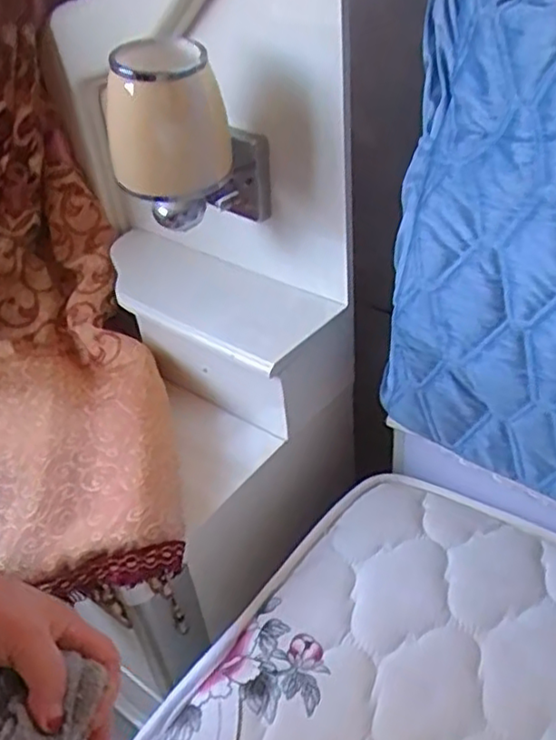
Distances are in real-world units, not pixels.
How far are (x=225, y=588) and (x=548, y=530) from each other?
45.5cm

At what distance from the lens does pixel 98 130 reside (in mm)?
887

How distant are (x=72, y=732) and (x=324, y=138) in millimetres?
536

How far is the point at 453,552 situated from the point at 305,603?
0.566 feet

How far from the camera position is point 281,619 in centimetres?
68.1

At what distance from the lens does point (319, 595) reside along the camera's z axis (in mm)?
706

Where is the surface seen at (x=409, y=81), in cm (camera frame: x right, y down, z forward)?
(14.6, -32.0, 71.9)

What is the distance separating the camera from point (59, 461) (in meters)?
0.676

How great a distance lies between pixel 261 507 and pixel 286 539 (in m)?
0.056

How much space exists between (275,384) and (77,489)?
0.756 feet

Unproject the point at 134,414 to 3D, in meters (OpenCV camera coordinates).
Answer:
(-0.156, 0.049, 0.721)

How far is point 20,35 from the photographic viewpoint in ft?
2.647

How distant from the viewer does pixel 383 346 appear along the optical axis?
101.3 centimetres

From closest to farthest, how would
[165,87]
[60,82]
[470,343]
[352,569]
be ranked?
1. [165,87]
2. [470,343]
3. [352,569]
4. [60,82]

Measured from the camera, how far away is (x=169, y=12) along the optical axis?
684 millimetres

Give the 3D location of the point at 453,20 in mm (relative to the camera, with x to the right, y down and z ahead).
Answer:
(146, -290, 536)

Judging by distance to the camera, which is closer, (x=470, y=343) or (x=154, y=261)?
(x=470, y=343)

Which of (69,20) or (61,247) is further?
(61,247)

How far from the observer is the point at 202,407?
867mm

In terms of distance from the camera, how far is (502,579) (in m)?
0.697

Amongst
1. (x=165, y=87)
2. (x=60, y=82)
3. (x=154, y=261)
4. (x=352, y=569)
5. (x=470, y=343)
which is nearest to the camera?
(x=165, y=87)

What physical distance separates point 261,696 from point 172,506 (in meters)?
0.197

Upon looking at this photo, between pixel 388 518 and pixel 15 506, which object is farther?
pixel 388 518
